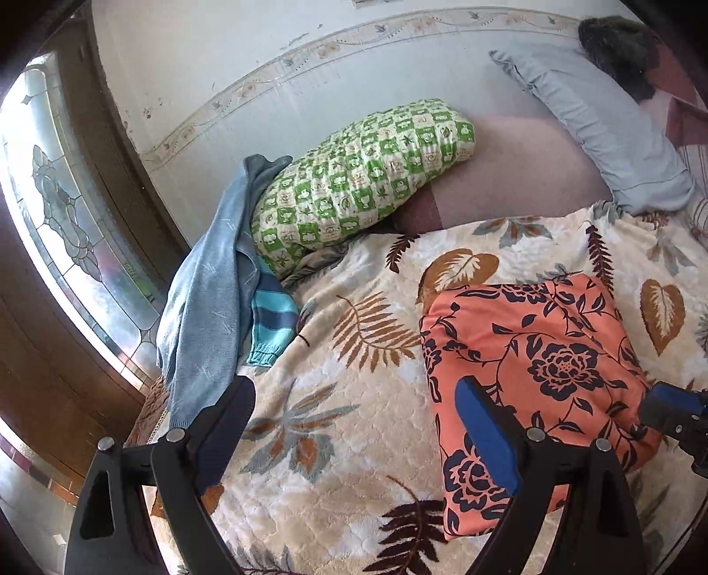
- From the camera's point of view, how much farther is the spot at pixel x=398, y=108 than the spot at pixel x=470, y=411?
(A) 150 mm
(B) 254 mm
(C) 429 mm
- C
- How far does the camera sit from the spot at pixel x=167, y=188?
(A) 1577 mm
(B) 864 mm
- B
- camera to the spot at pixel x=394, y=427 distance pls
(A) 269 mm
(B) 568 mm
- A
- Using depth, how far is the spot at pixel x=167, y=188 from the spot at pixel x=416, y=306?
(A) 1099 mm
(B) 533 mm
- A
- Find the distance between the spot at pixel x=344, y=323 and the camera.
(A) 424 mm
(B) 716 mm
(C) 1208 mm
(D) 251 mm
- A
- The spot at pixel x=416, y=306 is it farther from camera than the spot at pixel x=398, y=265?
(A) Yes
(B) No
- B
